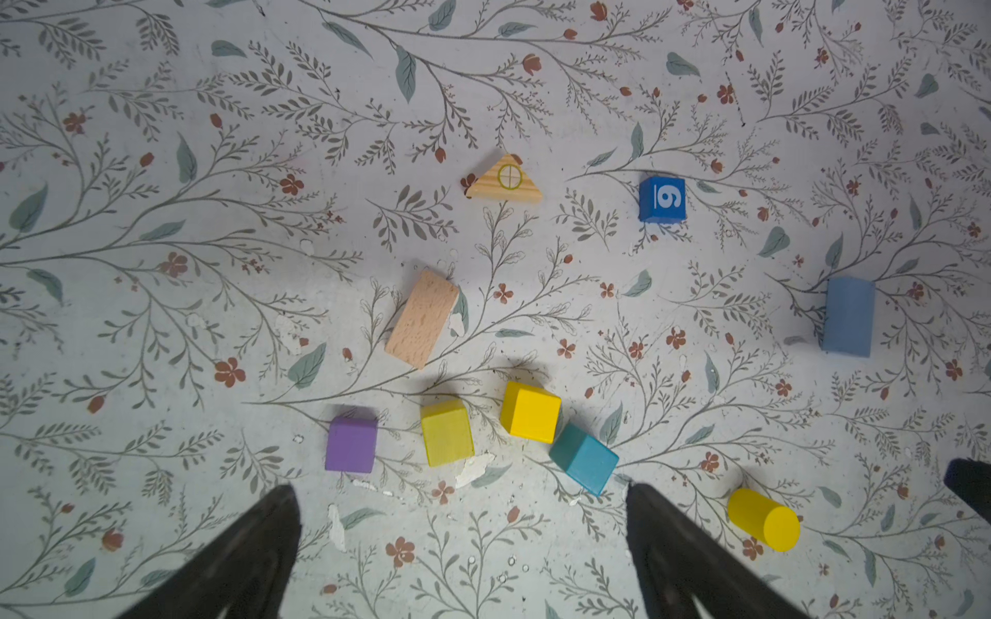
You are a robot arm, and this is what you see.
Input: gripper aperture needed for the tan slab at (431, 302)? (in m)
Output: 0.029
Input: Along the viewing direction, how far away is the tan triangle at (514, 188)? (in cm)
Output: 25.3
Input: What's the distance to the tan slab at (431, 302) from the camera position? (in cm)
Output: 24.2
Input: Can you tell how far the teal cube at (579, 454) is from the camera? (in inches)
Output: 9.2
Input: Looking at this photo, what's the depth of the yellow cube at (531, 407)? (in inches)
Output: 9.1
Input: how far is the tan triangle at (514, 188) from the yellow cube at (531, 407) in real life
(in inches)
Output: 5.7
